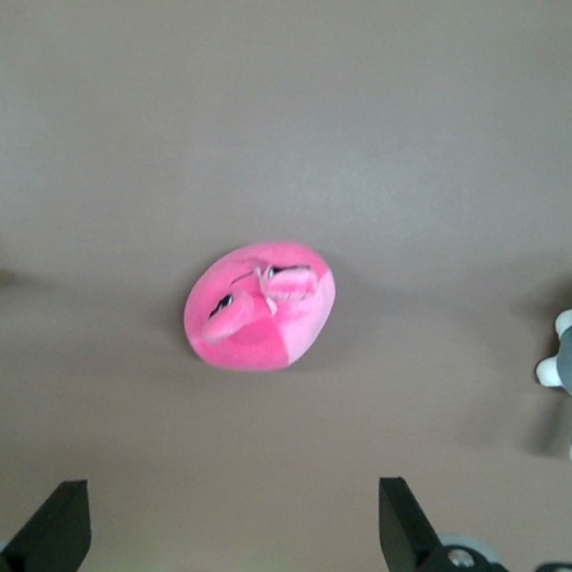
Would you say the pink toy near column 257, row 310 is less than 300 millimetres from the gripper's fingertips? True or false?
False.
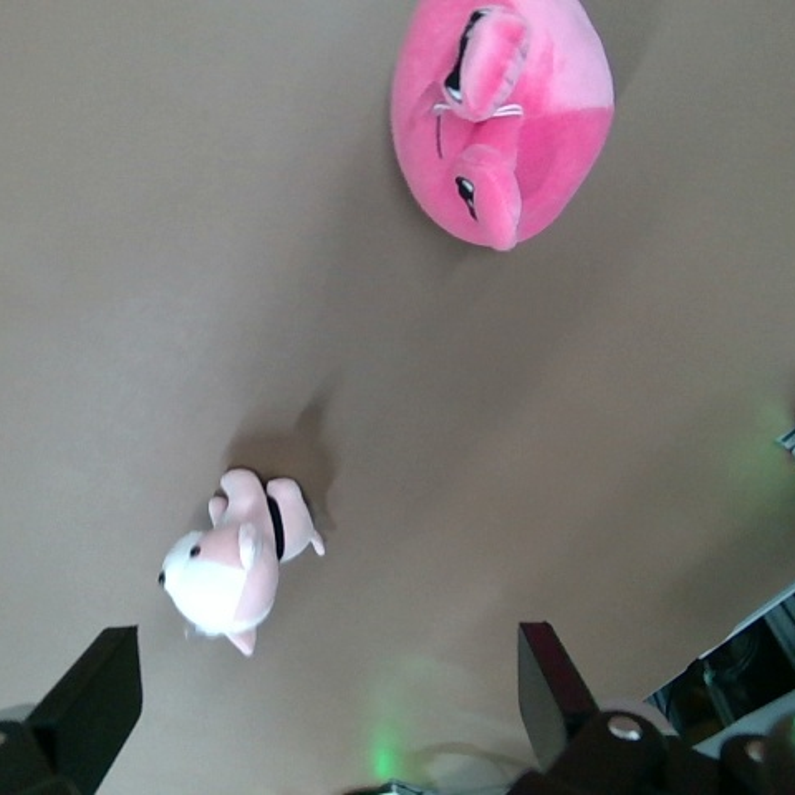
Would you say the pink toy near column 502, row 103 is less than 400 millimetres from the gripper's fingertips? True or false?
True.
